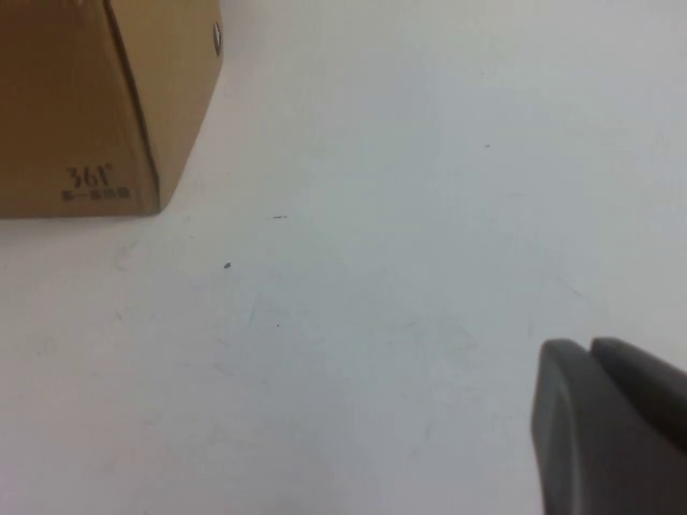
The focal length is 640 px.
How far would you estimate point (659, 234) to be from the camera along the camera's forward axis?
1.156 feet

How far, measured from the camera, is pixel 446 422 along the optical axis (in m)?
0.265

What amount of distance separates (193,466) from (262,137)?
0.835 feet

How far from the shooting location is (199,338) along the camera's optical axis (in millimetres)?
305

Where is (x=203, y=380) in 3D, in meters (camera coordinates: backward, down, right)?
(-0.286, 0.051, -0.058)

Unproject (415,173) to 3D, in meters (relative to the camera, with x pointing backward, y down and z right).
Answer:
(-0.405, -0.058, 0.051)

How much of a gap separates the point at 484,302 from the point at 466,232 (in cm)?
5.6

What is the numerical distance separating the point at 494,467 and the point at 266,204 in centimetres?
20.5

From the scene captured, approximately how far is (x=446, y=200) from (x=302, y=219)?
86mm

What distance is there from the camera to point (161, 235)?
1.203ft

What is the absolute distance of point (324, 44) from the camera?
1.853 feet

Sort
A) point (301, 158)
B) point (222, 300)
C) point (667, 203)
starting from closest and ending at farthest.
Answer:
1. point (222, 300)
2. point (667, 203)
3. point (301, 158)

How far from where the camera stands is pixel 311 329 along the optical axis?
0.307 m

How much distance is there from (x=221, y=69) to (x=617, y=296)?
1.186 feet

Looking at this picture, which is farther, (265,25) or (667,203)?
(265,25)

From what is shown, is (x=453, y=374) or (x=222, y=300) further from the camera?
(x=222, y=300)

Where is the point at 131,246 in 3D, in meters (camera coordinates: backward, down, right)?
(-0.360, -0.010, -0.113)

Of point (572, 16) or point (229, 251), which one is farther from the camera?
point (572, 16)

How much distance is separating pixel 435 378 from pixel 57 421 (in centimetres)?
16.1

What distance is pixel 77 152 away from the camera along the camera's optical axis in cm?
35.2

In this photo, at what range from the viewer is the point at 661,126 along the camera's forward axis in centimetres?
43.9

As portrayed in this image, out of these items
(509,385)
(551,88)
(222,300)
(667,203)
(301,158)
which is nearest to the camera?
(509,385)

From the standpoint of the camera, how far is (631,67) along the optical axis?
509 mm
